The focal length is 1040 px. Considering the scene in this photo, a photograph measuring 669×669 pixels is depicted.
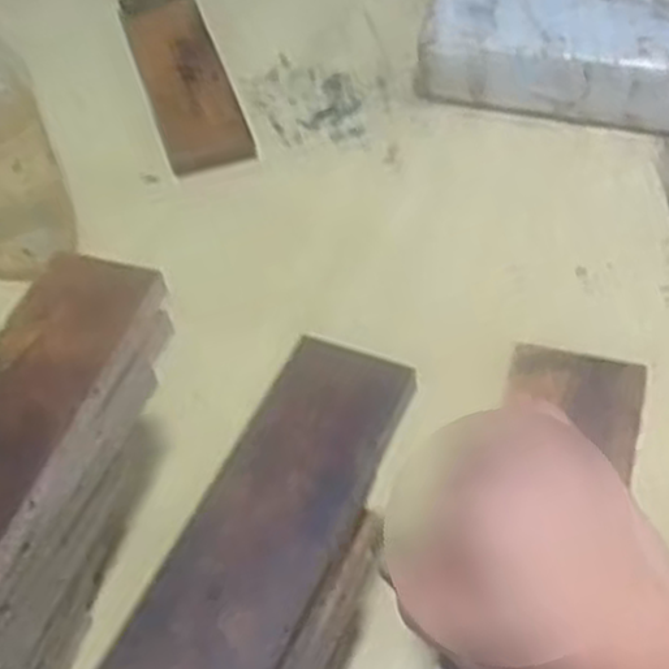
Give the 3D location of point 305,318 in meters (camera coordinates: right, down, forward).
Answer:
(-0.019, -0.010, 0.721)

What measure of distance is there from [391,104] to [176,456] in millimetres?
352

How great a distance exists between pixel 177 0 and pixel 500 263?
383 millimetres

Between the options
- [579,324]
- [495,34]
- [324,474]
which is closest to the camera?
[324,474]

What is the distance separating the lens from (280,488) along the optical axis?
0.458 metres

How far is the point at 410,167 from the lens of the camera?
2.623ft

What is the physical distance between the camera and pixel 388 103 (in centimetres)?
83.9

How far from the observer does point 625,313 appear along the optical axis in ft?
2.266

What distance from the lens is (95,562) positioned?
1.857 ft

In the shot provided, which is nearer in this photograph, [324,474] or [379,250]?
[324,474]

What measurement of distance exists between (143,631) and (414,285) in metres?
0.381

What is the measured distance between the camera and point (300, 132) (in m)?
0.824

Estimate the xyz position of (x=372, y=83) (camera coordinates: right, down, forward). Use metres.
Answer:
(0.033, -0.197, 0.852)

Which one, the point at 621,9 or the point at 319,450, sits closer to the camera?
the point at 319,450

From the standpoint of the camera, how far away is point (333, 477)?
45.8cm

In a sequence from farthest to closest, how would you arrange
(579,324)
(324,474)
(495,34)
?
(495,34) > (579,324) > (324,474)

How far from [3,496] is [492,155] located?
46.7 cm

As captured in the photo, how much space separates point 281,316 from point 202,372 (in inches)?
2.87

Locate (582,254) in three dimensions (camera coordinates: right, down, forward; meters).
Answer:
(0.175, -0.056, 0.729)

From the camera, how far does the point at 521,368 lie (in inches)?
17.60

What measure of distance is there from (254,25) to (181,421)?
1.367ft

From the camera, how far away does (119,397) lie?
20.67 inches
